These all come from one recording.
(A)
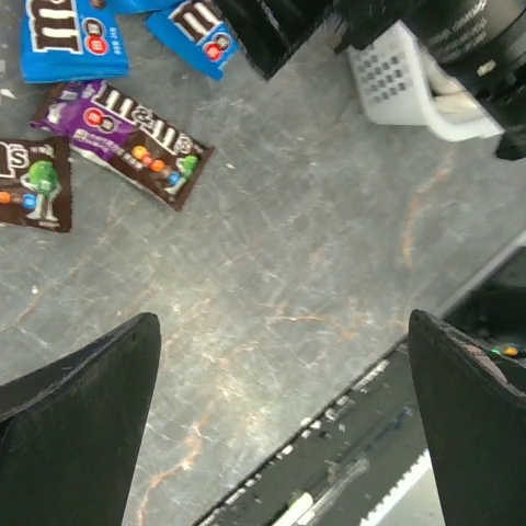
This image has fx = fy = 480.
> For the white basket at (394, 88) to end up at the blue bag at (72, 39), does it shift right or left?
left
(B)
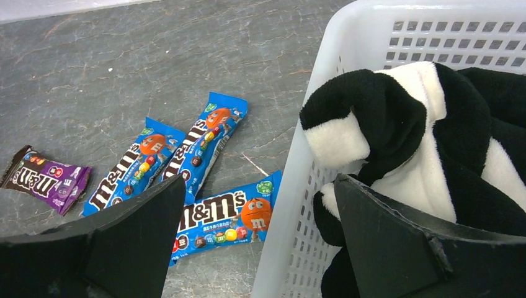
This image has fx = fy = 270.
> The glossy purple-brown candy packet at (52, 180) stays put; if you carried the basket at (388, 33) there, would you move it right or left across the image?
left
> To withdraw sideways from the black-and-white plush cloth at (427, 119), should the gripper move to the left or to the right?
left
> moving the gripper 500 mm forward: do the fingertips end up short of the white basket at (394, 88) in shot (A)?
no
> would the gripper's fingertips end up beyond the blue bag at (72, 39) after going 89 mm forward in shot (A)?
no
